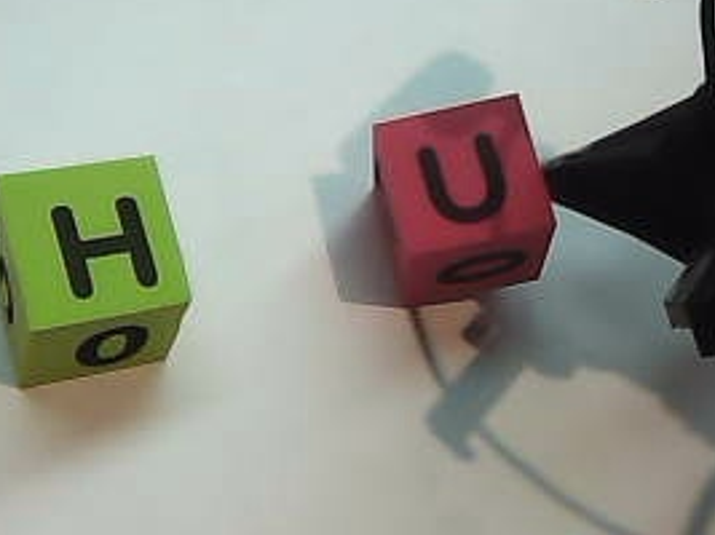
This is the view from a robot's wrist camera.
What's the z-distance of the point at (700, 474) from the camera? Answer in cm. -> about 45.0cm
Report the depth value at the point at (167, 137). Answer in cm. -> about 44.1cm
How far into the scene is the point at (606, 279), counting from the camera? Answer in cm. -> about 47.5cm
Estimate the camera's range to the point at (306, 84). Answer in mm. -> about 471mm
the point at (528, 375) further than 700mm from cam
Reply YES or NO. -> NO
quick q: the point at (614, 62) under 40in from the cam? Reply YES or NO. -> YES
